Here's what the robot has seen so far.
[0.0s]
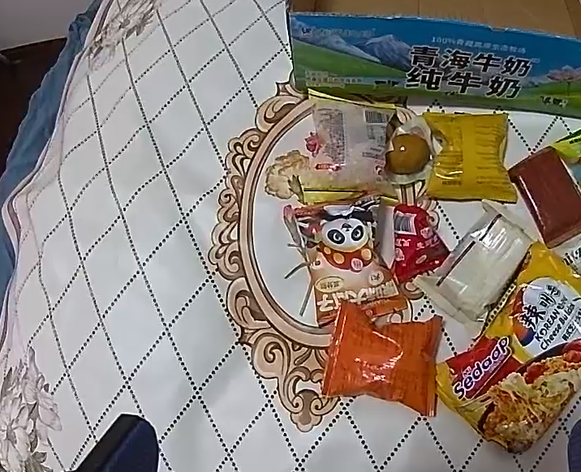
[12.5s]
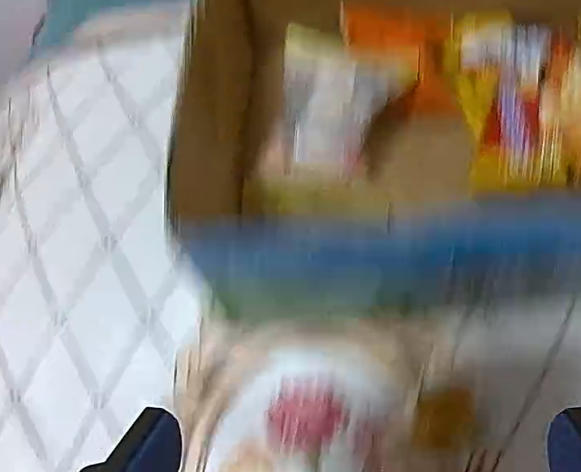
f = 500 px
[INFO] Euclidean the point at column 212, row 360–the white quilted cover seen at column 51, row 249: 5 inches
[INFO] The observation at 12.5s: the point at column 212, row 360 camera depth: 10 inches
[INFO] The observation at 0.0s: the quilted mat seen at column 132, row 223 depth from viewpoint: 15 inches
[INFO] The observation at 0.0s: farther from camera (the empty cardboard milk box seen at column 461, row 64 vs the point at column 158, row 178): the point at column 158, row 178
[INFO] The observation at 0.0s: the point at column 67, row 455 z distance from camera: 13 inches
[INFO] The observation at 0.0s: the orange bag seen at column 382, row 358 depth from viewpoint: 12 inches
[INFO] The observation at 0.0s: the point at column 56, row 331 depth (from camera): 14 inches
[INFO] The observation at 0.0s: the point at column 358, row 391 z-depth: 12 inches
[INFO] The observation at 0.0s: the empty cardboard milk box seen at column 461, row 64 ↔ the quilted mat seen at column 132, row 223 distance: 11 inches
